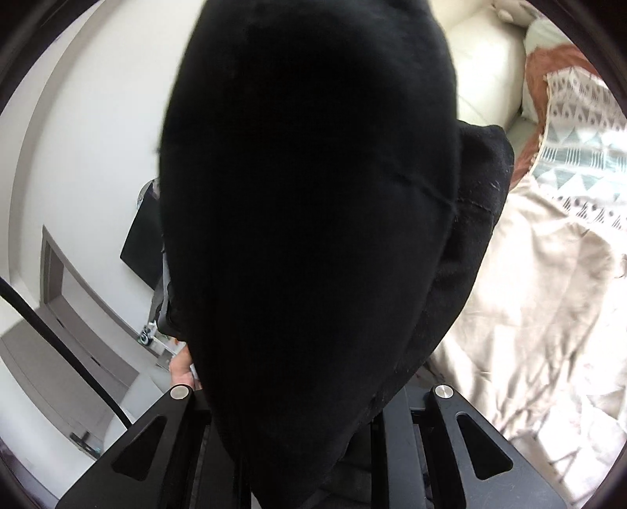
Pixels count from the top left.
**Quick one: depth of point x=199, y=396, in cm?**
Seen from the camera, point x=199, y=396 lies at a depth of 7.4 cm.

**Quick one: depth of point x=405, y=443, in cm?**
Seen from the camera, point x=405, y=443 lies at a depth of 5.4 cm.

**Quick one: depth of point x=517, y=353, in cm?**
Seen from the camera, point x=517, y=353 lies at a depth of 20.6 cm.

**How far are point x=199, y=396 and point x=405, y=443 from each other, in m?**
The distance of point x=199, y=396 from point x=405, y=443 is about 0.070 m.

